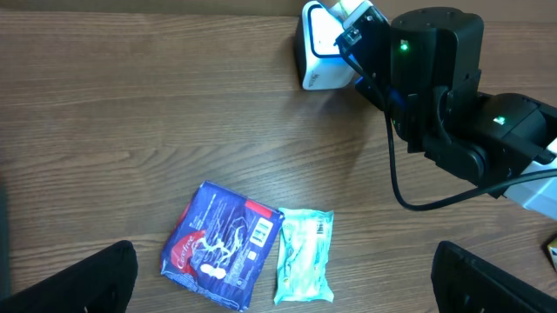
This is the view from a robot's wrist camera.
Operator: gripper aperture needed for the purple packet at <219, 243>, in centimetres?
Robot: 11.7 centimetres or so.
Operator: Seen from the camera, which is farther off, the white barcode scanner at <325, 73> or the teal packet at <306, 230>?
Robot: The white barcode scanner is more distant.
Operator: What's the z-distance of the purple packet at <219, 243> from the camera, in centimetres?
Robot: About 34.2 centimetres.
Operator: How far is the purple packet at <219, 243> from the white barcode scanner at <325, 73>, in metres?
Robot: Around 0.308 metres.
